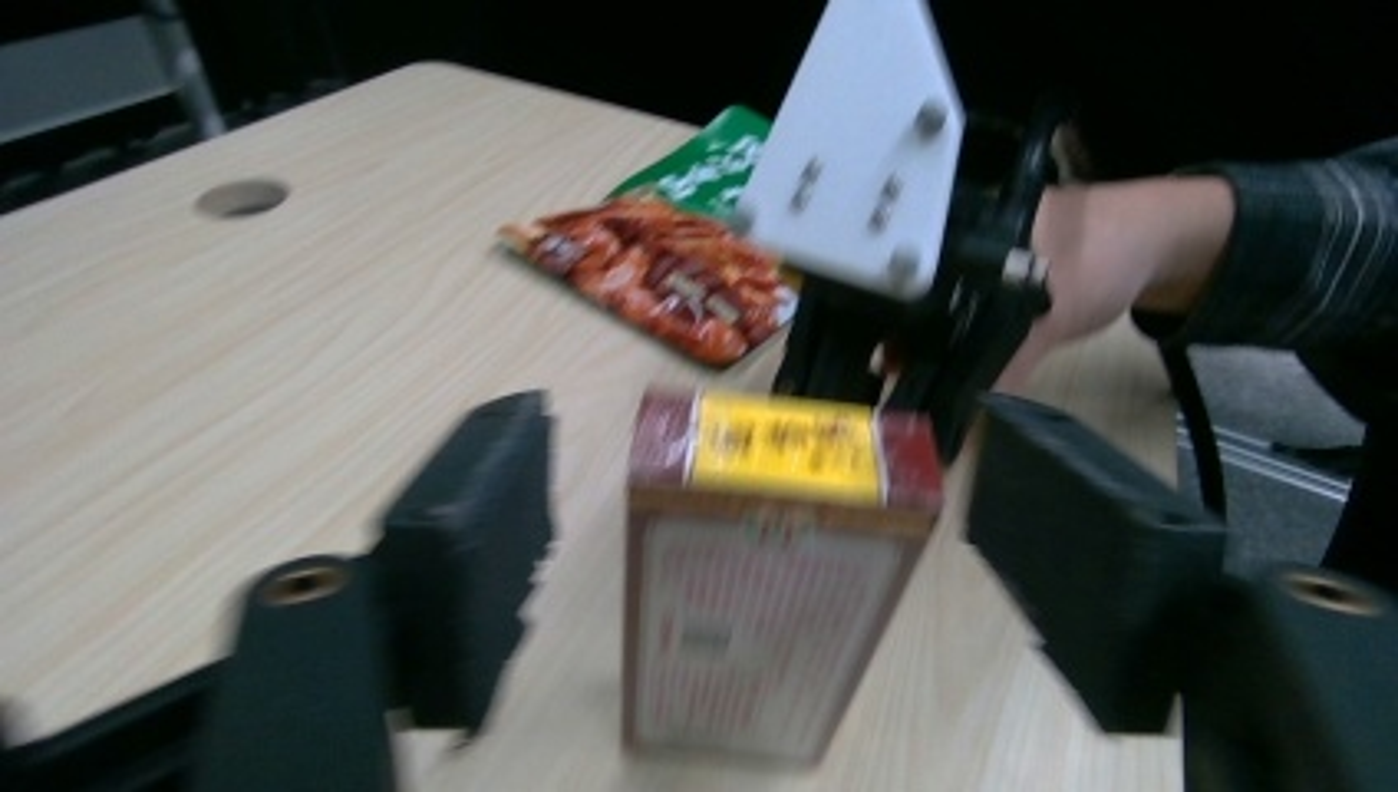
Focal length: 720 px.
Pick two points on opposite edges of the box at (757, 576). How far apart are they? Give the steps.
Actual size ≈ 5.7 cm
Opposite edges: (627, 565), (900, 589)
Apparent size = sqrt((900 - 627)^2 + (589 - 565)^2) = 274 px
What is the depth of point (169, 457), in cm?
27.9
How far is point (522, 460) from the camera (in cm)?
8.5
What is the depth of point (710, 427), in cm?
14.2
